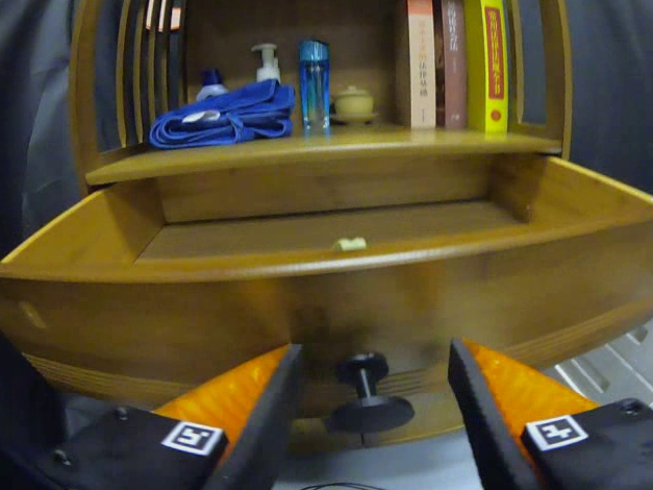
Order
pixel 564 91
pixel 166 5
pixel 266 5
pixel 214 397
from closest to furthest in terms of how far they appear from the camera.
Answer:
pixel 214 397 → pixel 564 91 → pixel 166 5 → pixel 266 5

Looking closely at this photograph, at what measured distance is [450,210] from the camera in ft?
1.474

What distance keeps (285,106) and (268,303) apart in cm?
37.1

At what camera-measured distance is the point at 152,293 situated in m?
0.129

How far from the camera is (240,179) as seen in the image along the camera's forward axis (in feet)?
1.483

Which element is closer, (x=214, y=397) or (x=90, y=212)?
(x=214, y=397)

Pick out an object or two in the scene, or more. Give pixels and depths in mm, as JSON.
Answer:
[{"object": "folded blue cloth", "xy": [227, 117], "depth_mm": 384}, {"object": "blue bottle", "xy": [314, 84], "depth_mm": 548}, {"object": "countertop shelf", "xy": [322, 148], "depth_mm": 308}, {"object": "white pump bottle", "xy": [268, 66], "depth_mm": 545}, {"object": "small beige pot", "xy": [353, 103], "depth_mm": 537}]

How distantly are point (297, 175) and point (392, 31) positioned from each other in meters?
0.418

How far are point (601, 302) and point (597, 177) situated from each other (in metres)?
0.179

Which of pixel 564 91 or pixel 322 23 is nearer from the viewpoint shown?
pixel 564 91

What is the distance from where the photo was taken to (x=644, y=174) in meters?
0.910

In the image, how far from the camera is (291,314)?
13.6 centimetres

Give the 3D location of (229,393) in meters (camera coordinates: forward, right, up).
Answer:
(0.103, -0.034, -0.058)

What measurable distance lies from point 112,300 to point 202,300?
0.047 metres

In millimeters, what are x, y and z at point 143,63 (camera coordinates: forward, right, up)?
(389, -292, 300)

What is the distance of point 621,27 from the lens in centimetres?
62.4

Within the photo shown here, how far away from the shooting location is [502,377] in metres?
0.099

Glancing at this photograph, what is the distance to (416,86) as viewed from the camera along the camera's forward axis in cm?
44.9
